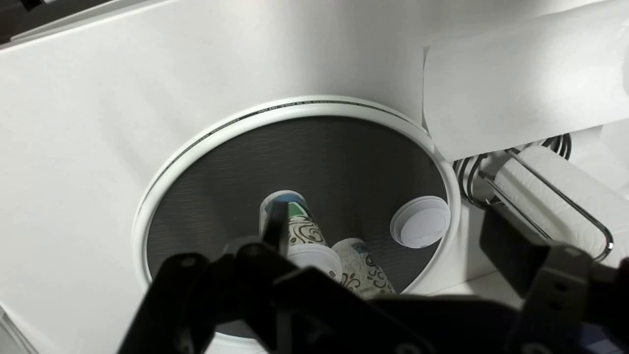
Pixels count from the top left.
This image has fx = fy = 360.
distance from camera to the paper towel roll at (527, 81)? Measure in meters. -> 0.420m
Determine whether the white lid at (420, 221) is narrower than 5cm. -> no
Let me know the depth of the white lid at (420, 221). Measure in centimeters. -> 50.9cm
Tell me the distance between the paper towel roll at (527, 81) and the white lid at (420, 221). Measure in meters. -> 0.219m
